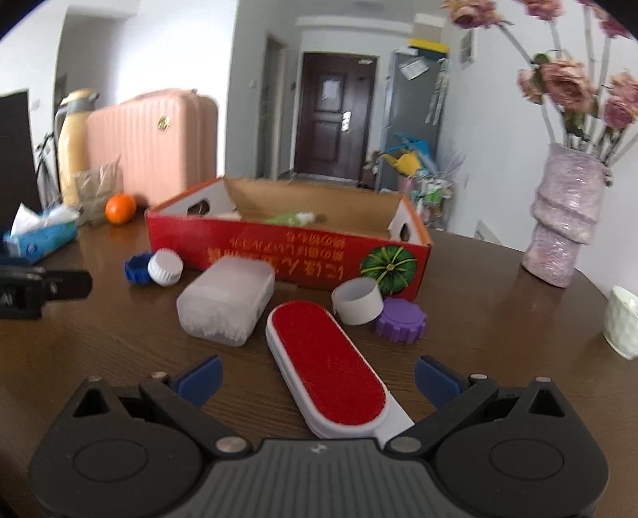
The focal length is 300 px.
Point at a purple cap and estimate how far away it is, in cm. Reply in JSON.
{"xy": [401, 320], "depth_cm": 26.4}
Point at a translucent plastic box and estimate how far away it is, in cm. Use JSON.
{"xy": [227, 303], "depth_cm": 22.5}
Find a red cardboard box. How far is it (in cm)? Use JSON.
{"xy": [287, 255], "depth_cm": 30.8}
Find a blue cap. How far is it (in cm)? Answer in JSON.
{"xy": [136, 268], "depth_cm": 30.7}
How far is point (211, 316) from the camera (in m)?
0.227
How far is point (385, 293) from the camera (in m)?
0.315
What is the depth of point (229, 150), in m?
2.654
